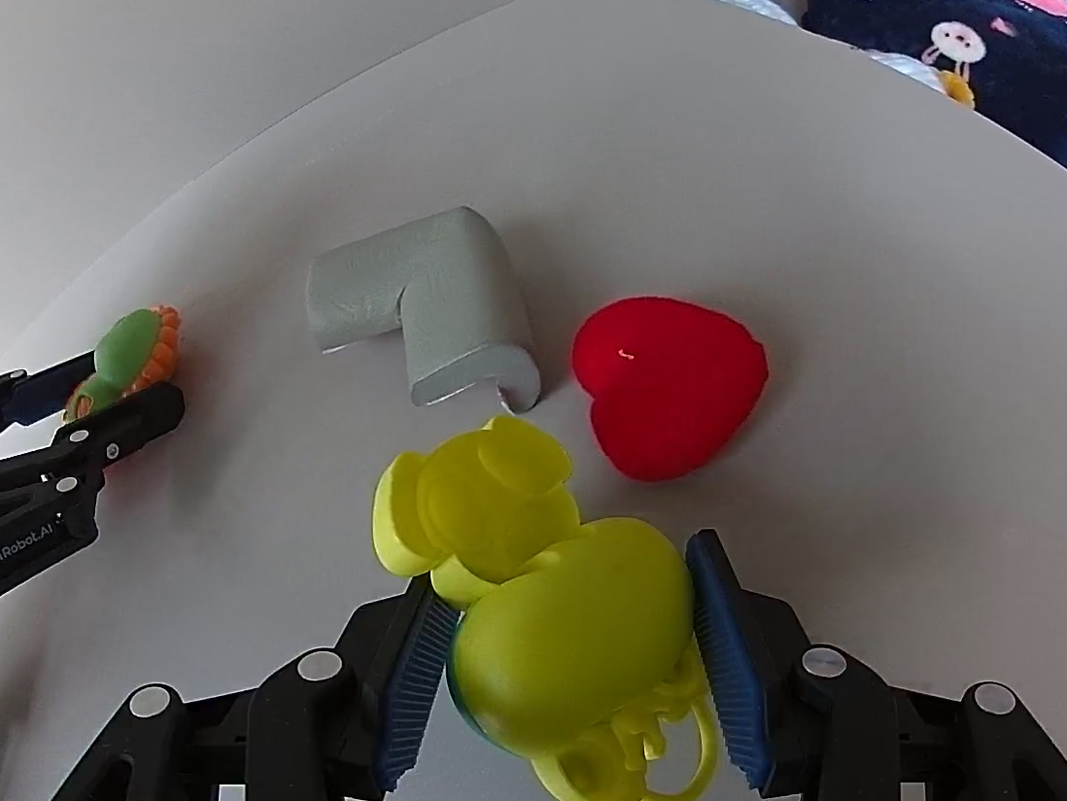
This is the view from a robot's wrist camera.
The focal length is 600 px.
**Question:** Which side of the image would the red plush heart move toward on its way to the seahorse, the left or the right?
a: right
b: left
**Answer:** b

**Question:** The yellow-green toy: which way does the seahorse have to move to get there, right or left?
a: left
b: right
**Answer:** b

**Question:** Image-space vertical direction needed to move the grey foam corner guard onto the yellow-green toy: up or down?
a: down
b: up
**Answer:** a

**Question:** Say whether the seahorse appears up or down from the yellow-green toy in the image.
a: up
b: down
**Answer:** a

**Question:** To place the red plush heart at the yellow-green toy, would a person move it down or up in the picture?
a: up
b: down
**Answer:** b

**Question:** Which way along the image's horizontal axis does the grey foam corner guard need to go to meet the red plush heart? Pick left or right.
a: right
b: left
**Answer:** a

